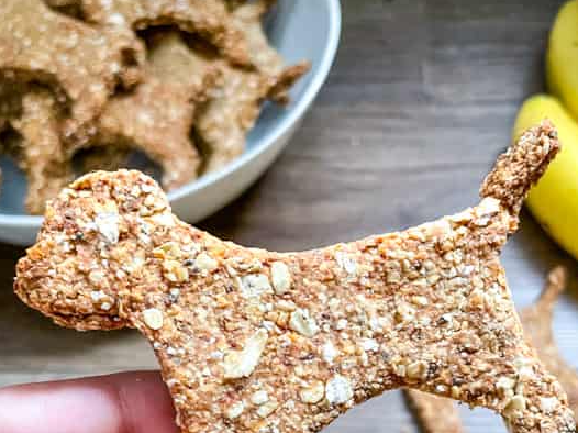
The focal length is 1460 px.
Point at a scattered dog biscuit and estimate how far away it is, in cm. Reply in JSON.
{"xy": [306, 346], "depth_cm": 22.2}
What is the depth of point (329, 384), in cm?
22.2
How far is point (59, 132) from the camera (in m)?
0.307
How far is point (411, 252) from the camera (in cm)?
22.2
